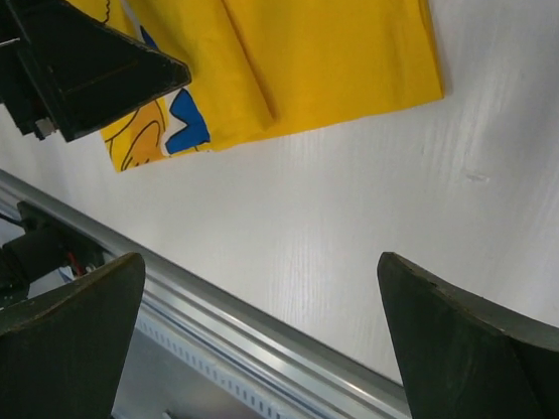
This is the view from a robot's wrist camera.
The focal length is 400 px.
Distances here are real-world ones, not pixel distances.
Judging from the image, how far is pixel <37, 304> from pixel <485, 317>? 10 centimeters
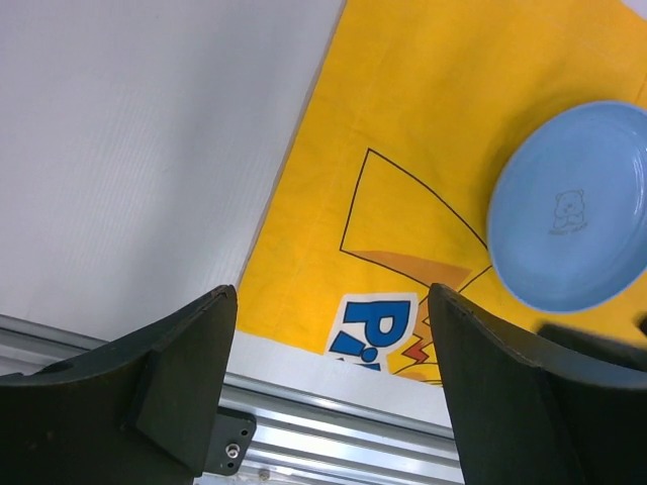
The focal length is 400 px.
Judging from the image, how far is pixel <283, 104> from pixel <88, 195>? 17 centimeters
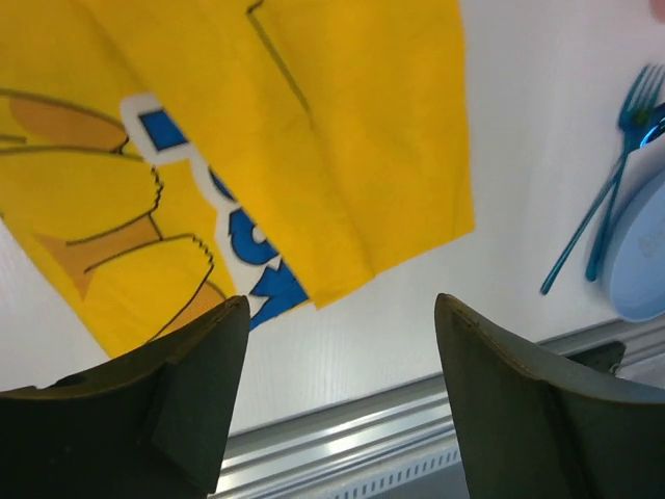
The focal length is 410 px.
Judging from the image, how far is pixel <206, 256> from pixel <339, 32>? 16 centimeters
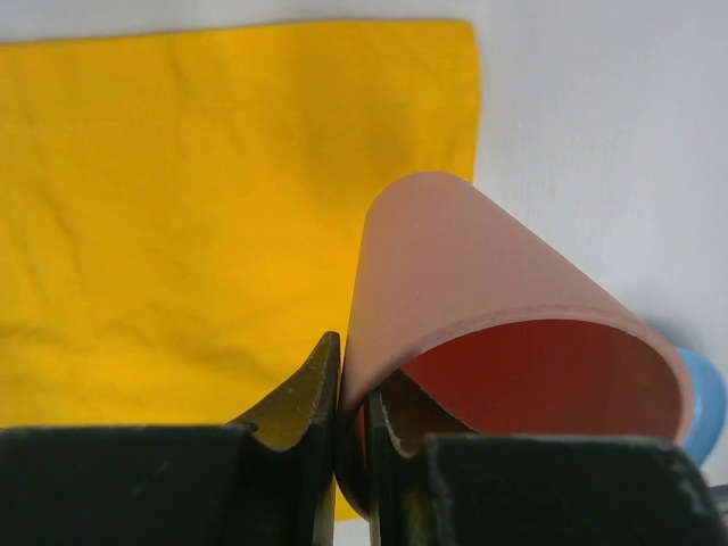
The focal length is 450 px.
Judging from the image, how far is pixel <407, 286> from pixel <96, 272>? 23 centimeters
